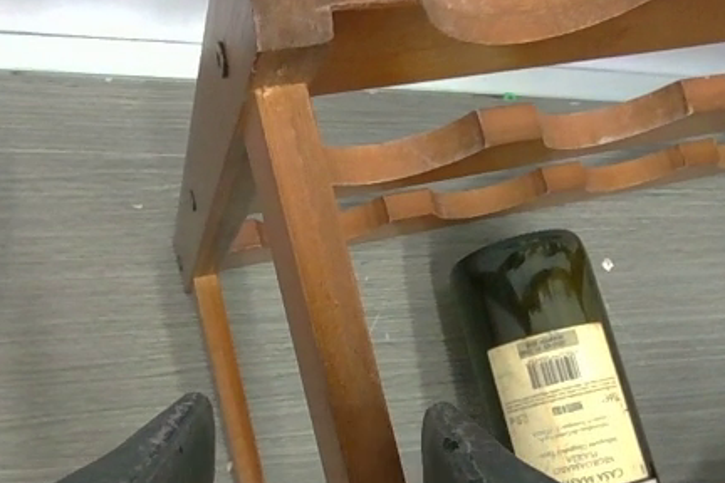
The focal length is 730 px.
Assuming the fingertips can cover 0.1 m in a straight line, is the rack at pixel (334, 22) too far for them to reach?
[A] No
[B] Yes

[A] No

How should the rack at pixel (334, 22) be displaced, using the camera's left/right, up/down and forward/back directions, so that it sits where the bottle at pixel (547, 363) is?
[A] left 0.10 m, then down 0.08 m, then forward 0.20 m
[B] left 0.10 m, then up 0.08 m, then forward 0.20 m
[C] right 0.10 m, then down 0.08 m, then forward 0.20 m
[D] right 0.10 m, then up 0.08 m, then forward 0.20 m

[C] right 0.10 m, then down 0.08 m, then forward 0.20 m

